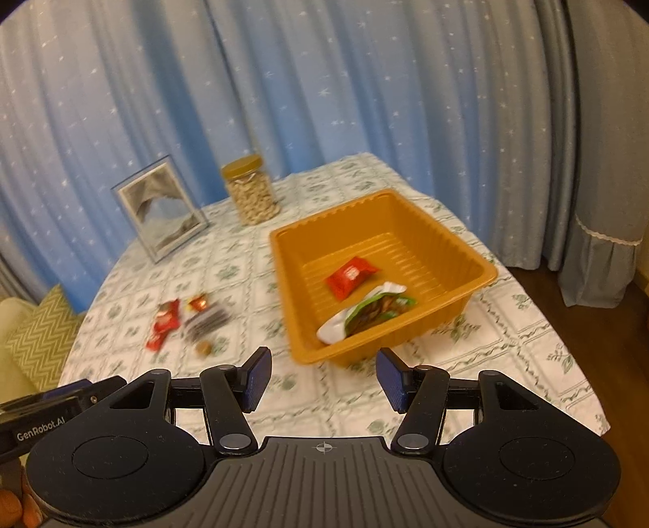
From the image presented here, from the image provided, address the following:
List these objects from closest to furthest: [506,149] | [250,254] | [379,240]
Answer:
1. [379,240]
2. [250,254]
3. [506,149]

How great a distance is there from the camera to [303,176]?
2.700ft

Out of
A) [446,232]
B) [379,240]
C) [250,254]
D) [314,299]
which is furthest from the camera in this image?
[250,254]

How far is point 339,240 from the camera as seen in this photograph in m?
0.482

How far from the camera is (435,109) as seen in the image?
830 mm

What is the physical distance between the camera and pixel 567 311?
40.84 inches

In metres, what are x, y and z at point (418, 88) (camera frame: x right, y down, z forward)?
(0.313, -0.634, 0.820)

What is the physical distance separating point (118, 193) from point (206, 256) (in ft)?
0.912

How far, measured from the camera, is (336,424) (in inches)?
10.49

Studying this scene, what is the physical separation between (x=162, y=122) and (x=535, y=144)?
1346 millimetres

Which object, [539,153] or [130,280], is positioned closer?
[130,280]

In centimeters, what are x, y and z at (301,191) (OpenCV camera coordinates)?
(-5.6, -22.3, 73.7)

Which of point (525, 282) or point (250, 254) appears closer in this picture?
point (250, 254)

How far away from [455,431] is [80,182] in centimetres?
124.0

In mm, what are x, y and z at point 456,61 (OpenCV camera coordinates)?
(427, -705, 718)

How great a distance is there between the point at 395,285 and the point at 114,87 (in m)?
1.009

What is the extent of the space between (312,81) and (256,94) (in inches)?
6.52

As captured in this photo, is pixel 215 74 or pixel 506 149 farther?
pixel 506 149

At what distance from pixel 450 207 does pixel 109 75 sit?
50.80 inches

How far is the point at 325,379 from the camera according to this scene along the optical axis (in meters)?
0.312

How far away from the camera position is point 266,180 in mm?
633

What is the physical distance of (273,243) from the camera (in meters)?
0.440

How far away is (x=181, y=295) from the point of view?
521 mm
